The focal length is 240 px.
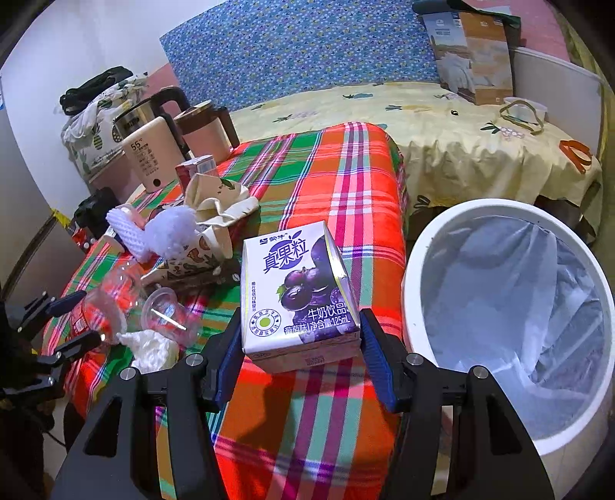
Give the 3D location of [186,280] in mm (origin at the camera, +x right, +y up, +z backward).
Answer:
(-106, -24, -201)

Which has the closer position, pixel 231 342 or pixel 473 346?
pixel 231 342

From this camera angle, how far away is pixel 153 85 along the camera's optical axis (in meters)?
1.01

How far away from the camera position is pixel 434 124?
0.53m

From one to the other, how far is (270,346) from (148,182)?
55.6cm

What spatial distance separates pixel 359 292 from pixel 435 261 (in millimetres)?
87

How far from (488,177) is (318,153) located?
47.5 cm

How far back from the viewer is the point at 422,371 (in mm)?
66

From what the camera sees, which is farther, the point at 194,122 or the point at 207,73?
the point at 207,73

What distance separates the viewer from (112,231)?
0.28 metres

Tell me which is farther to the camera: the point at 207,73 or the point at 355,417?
the point at 207,73

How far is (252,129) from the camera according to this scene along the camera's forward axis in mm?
896

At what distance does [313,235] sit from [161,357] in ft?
0.45

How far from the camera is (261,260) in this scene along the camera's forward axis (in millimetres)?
123

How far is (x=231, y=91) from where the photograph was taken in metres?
1.22

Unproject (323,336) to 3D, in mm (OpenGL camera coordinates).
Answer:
(9, -32, -91)

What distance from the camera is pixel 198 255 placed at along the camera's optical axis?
0.19m

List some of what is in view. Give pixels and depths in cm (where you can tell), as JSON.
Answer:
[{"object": "purple grape milk carton", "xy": [296, 289], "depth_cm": 10.8}, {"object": "paper bag", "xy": [215, 215]}, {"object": "bottle", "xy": [96, 312]}, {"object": "bed", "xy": [461, 131], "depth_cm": 47.5}, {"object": "white trash bin", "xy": [415, 277], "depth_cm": 15.6}, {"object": "clear plastic cup", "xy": [169, 315]}]
